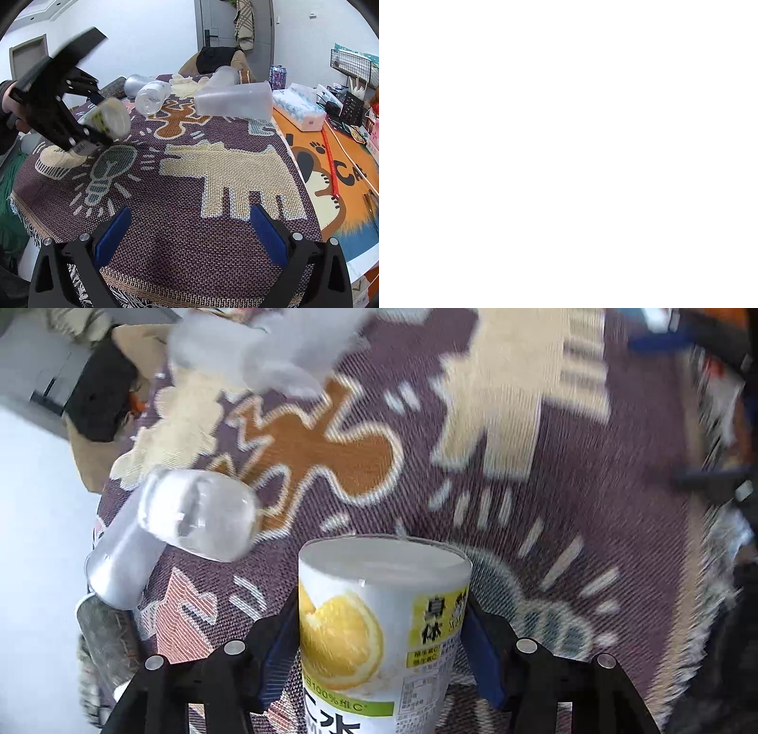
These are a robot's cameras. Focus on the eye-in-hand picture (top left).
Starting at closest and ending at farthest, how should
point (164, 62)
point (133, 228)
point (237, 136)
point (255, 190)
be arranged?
point (133, 228), point (255, 190), point (237, 136), point (164, 62)

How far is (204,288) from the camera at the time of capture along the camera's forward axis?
9.0 cm

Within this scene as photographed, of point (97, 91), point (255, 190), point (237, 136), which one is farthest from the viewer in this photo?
point (237, 136)

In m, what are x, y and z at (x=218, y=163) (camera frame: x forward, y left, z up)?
(0.203, -0.040, -0.013)

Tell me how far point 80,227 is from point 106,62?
2.266 meters

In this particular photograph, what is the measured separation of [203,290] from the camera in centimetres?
8.9

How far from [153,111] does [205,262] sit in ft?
1.040

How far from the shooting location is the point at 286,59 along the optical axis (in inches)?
40.59

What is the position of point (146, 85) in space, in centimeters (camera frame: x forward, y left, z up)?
(35.3, 11.1, 17.9)

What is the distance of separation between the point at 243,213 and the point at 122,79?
1.857 feet

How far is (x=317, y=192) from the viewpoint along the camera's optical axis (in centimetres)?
15.2

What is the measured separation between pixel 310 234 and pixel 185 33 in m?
1.927

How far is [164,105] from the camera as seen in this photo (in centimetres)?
38.7

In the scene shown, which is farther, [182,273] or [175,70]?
[175,70]

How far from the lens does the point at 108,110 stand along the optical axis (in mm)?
176

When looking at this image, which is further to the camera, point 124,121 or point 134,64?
point 134,64

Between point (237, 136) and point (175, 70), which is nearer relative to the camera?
point (237, 136)

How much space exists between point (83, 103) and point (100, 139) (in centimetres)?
272.2

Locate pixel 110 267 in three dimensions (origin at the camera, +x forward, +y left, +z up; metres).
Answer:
(0.103, 0.079, -0.111)

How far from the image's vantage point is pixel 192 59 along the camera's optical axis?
1002 millimetres

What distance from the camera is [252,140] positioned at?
24.1 centimetres

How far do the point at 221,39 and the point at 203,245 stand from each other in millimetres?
1868

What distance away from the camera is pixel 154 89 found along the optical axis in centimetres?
32.4
